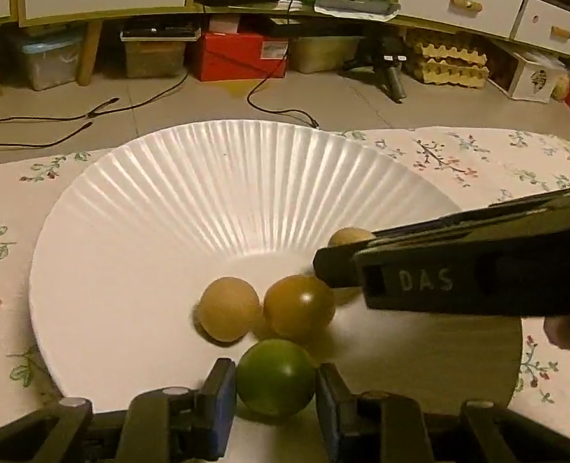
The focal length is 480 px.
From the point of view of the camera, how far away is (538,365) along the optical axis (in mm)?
222

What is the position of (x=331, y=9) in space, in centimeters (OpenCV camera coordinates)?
(11.4, -54.0, 106.1)

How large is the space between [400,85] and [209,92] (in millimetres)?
507

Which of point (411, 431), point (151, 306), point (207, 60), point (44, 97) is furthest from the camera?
point (207, 60)

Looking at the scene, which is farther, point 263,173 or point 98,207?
point 263,173

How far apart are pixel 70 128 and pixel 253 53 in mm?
482

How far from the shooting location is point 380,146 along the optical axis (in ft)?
1.151

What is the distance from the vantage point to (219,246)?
0.235 meters

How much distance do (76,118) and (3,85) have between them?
27.6cm

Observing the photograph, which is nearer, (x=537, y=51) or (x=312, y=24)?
(x=312, y=24)

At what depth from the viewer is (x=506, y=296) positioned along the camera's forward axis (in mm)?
103

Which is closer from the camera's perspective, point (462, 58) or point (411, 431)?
point (411, 431)

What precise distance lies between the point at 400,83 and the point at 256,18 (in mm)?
413

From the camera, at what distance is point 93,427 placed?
3.46 inches

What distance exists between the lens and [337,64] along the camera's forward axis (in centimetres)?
127.2

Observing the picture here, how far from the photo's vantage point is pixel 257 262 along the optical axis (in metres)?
0.237

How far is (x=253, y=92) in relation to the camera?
111.0cm

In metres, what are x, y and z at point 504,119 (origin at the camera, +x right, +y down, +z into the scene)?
(0.670, -0.351, 1.318)

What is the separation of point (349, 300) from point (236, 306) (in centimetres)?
6.5

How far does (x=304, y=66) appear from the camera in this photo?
4.039ft

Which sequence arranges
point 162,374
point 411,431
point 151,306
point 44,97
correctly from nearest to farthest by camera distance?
point 411,431 → point 162,374 → point 151,306 → point 44,97

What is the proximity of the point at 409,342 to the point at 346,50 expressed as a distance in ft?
3.885

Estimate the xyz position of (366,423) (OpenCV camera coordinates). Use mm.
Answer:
(19, 44, 102)
